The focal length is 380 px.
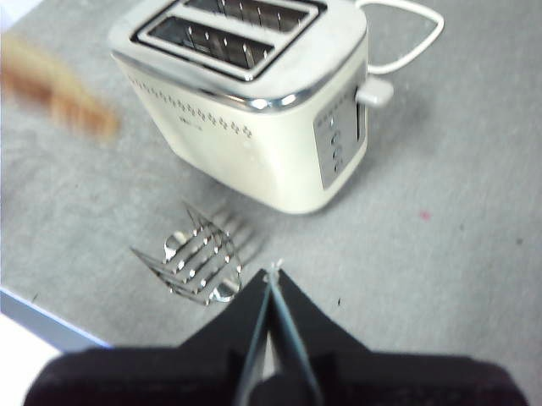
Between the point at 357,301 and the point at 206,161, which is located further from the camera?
the point at 206,161

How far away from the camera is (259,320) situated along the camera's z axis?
3.67 inches

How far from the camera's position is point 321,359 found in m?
0.067

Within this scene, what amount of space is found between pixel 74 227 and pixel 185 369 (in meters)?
0.506

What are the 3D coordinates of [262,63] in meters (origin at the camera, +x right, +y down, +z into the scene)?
(-0.013, -0.114, 0.313)

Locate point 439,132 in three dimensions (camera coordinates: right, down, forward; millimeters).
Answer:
(197, -85, 468)

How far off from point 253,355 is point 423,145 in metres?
0.429

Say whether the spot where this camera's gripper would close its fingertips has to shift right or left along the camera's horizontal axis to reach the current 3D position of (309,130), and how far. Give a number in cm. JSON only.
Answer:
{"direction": "right", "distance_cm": 2.7}

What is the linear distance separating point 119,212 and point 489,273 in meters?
0.428

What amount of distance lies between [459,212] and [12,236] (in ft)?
1.810

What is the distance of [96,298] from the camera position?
1.417 feet

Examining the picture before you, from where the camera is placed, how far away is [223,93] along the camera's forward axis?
305 millimetres

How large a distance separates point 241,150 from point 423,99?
28.1cm

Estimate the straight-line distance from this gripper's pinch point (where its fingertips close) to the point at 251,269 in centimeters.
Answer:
28.6

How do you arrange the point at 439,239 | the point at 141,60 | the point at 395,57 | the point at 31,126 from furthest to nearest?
the point at 31,126 → the point at 395,57 → the point at 439,239 → the point at 141,60

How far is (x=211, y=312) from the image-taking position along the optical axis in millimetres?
397

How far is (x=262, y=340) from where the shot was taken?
10.2 cm

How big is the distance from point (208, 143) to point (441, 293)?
0.272 m

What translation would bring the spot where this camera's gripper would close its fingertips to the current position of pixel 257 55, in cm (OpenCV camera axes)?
(-1.7, -15.6, 20.6)

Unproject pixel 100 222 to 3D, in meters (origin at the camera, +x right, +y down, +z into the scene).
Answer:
(-0.227, 0.026, 0.491)

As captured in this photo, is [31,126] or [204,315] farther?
[31,126]

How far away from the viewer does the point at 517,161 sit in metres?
0.425

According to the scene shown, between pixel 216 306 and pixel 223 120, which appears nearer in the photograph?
pixel 223 120

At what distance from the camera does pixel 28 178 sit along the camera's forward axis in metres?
0.560

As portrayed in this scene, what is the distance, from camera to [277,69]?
30.5 cm

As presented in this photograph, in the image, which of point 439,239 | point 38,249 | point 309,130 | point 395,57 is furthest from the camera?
point 395,57

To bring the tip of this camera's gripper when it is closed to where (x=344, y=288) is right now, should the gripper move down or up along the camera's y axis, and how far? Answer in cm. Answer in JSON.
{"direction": "down", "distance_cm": 6.1}
